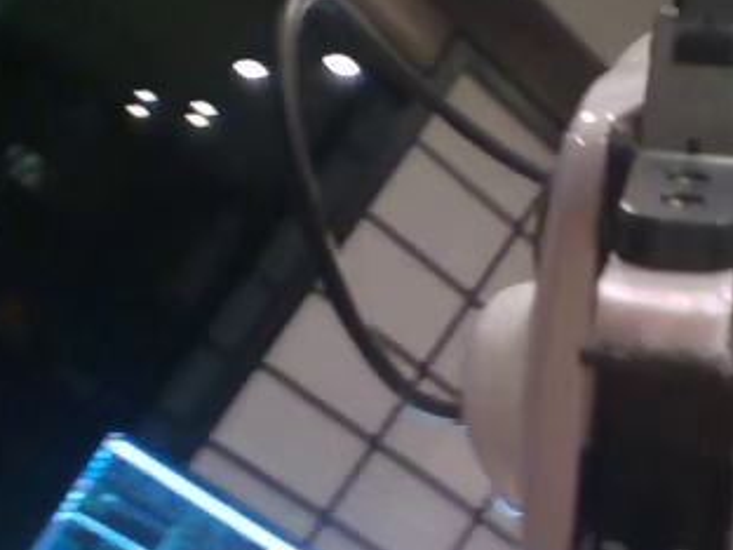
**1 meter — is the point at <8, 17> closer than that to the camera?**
no

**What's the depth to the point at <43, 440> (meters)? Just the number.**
3.42

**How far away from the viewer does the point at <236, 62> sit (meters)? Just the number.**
3.63

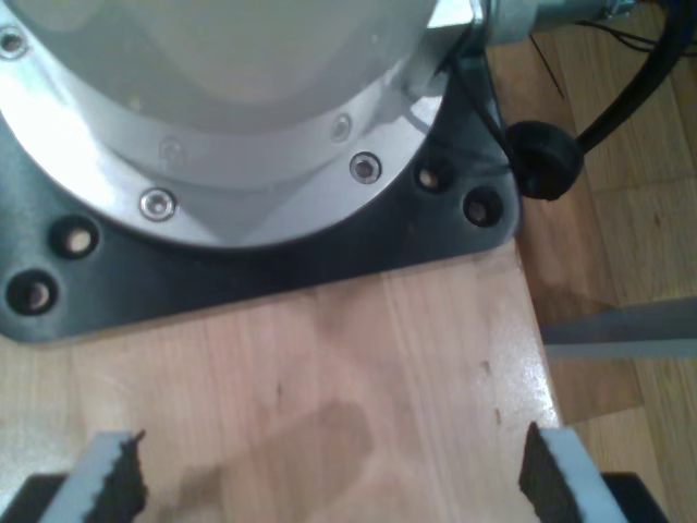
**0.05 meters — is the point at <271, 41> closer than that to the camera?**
no

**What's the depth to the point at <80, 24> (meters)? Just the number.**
0.07

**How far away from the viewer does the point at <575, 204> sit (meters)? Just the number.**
1.07

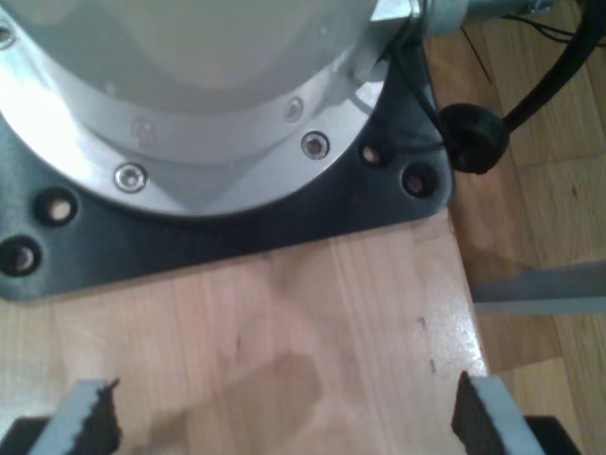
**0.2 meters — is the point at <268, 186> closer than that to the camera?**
yes

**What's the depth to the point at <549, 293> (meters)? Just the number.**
0.55

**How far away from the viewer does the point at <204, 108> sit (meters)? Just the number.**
0.10

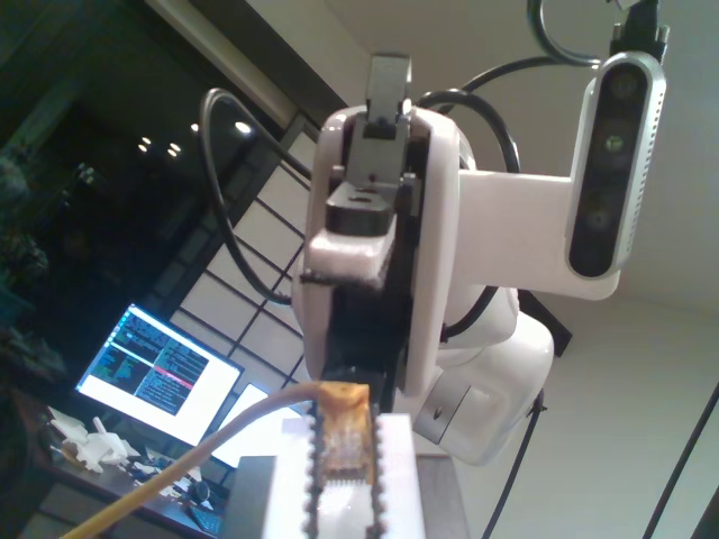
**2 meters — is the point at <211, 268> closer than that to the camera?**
no

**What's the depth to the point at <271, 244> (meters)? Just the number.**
3.75

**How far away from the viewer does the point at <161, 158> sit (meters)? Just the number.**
3.44

